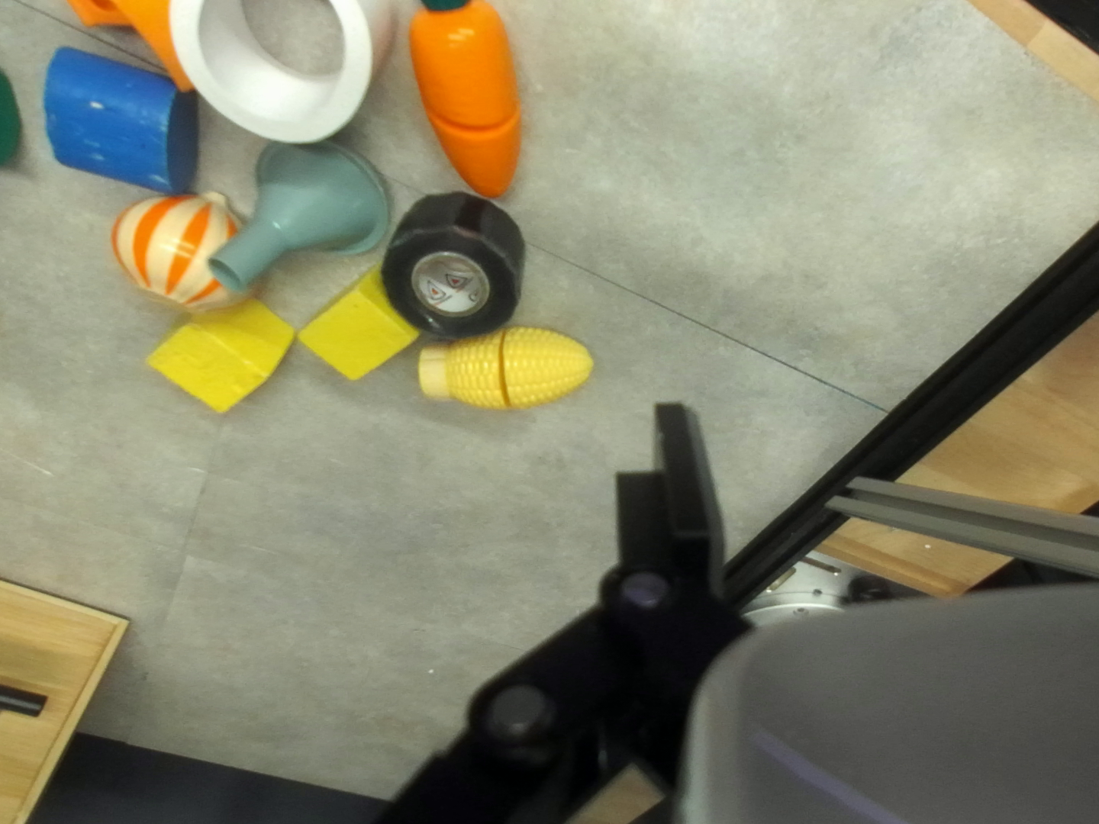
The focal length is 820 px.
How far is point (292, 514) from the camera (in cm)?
48.5
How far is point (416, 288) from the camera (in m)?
0.337
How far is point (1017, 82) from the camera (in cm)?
30.3
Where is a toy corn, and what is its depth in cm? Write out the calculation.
Position in the image: (510, 368)
Edge pixels: (418, 367), (592, 367)
Size in the image = 592 - 418 = 174 px
Physical size ≈ 7.9 cm
Depth = focal length · physical size / size in the image = 820 · 7.9 / 174 = 37.2 cm
